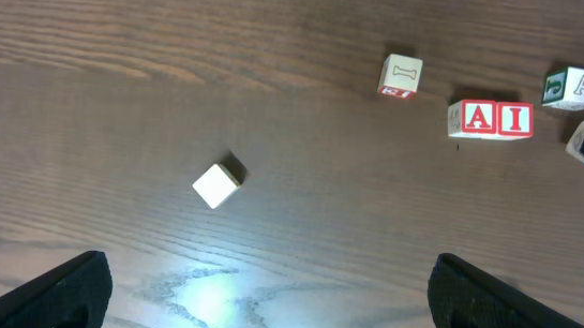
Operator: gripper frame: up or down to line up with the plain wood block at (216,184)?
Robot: Down
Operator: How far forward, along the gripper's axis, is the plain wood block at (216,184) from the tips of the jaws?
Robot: About 20.1 cm
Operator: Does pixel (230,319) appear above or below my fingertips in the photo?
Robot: Below
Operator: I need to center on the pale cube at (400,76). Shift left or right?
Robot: Right
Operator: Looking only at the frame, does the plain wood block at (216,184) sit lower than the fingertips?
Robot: No
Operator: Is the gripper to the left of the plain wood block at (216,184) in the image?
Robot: No
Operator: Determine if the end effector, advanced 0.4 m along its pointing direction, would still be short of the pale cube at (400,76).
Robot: No
